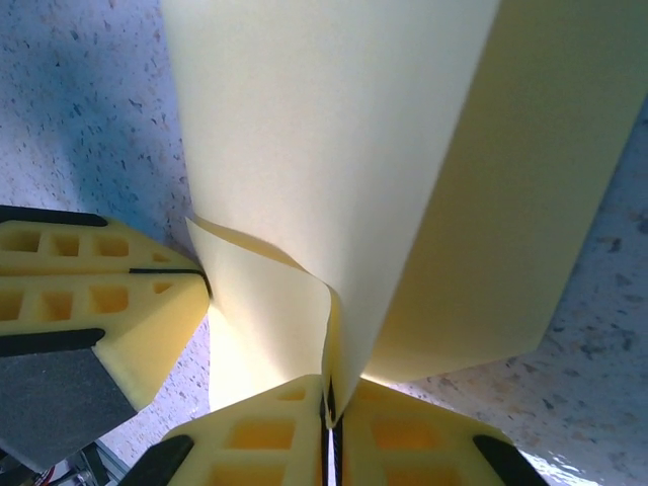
Operator: 44 mm — is pixel <346, 67> closer than that to the camera?
(A) No
(B) Yes
Robot: (A) No
Operator: What's the spatial distance between pixel <235, 70> and pixel <430, 343>?
(A) 75 mm
(B) 150 mm
(C) 300 mm
Robot: (A) 75 mm
Operator: Is it pixel <509, 115> or pixel <110, 145> that's closer to the camera?
(A) pixel <110, 145>
(B) pixel <509, 115>
Robot: (B) pixel <509, 115>
Operator: How much distance lies between pixel <509, 115> and pixel <233, 77>, point to point?
(A) 62 mm
(B) 99 mm
Robot: (A) 62 mm
Operator: Give me the range from the camera to pixel <430, 343>.
(A) 9 mm
(B) 84 mm
(C) 19 mm
(D) 40 mm
Robot: (B) 84 mm
Operator: What is the distance between the camera and pixel <230, 28>?
(A) 609 mm
(B) 318 mm
(C) 166 mm
(D) 87 mm
Robot: (D) 87 mm
Operator: If I'm looking through this camera, how far away is pixel <233, 77>?
(A) 403 mm
(B) 91 mm
(C) 192 mm
(D) 43 mm
Robot: (B) 91 mm
